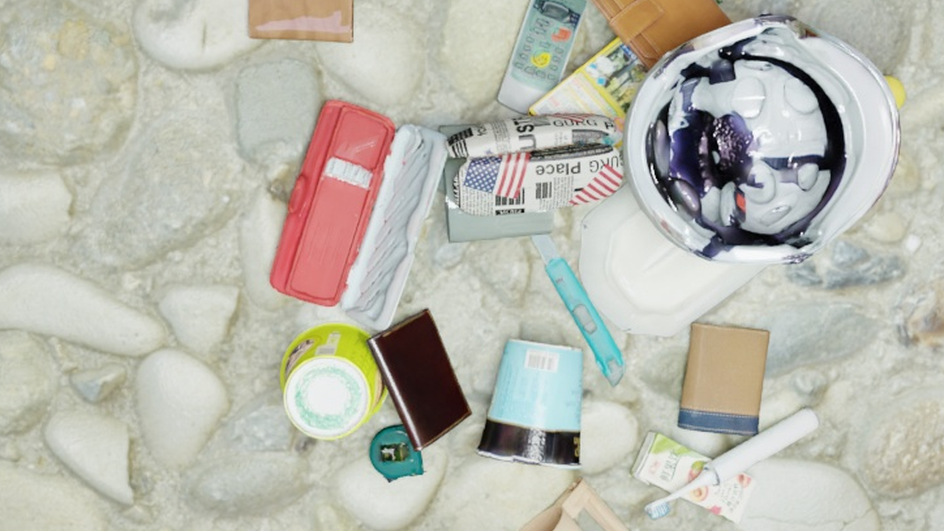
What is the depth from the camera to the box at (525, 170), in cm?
112.9
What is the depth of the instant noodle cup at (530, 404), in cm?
120.6
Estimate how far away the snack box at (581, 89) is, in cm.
118.6
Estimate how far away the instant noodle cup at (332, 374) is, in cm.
116.2
